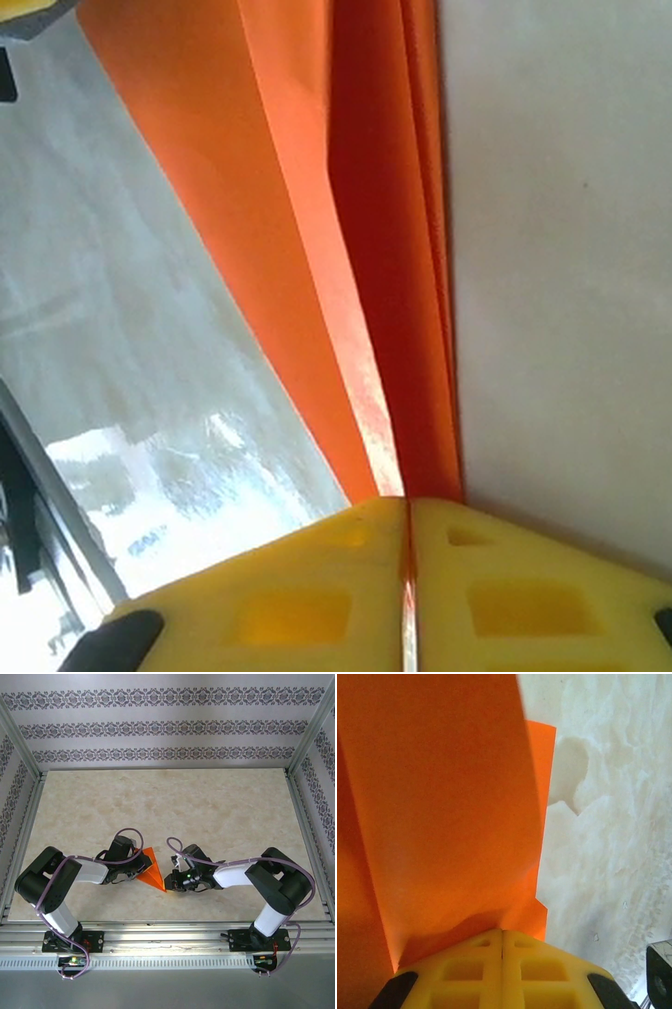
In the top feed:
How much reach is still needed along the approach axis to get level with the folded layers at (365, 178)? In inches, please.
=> Approximately 0.6 inches.
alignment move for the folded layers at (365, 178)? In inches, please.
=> Left: 0.2 inches / up: 1.7 inches.
